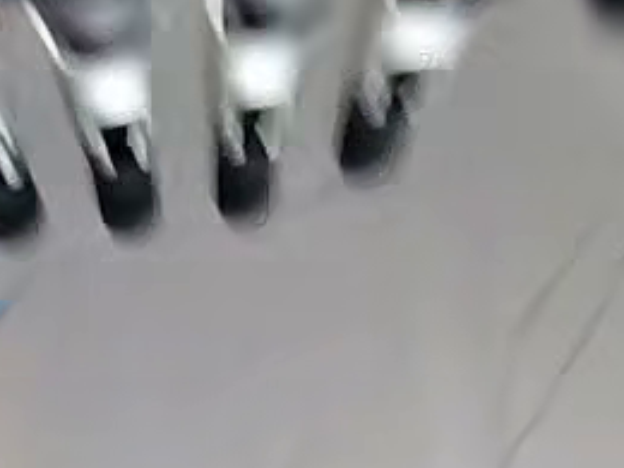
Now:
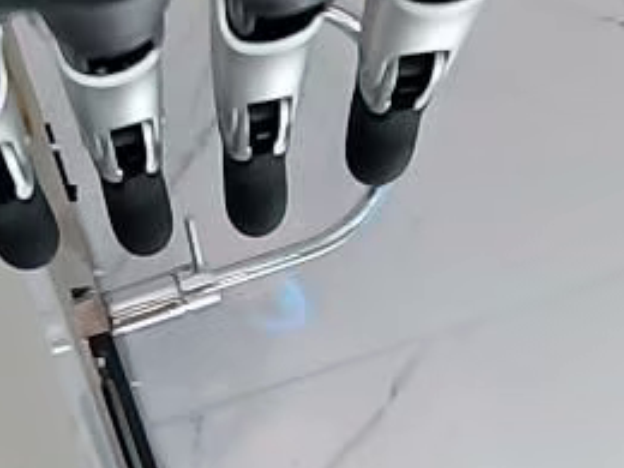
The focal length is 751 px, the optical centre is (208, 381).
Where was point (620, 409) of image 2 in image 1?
[237, 333]
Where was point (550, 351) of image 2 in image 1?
[174, 271]
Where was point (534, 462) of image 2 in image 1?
[158, 385]
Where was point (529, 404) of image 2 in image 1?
[153, 325]
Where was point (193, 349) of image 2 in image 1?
out of view
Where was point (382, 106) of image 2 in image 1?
on the gripper
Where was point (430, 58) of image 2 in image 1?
on the gripper
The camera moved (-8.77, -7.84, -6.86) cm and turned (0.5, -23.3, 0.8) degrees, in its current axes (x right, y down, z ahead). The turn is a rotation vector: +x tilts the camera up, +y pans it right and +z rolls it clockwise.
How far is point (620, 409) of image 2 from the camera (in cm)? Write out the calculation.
Match in image 1: (237, 333)
Lens distortion: small
Without the rotation = (237, 333) rotated by (-0.5, 23.3, -0.8) degrees = (566, 332)
Parallax in y = 332 - 409 = -77 px
Pixels from centre = 332 - 381 = -49 px
Depth = (focal length * move down - pixels from centre * move ahead) / parallax = (751 * (-7.84) - (-49) * (-6.86)) / (-77) = (-5887.84 - 336.14) / (-77) = -6223.98 / (-77) = 80.8 cm
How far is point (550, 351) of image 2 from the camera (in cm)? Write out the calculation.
Match in image 1: (174, 271)
Lens distortion: small
Without the rotation = (174, 271) rotated by (-0.5, 23.3, -0.8) degrees = (490, 269)
Parallax in y = 269 - 351 = -82 px
Pixels from centre = 269 - 381 = -112 px
Depth = (focal length * move down - pixels from centre * move ahead) / parallax = (751 * (-7.84) - (-112) * (-6.86)) / (-82) = (-5887.84 - 768.32) / (-82) = -6656.16 / (-82) = 81.2 cm
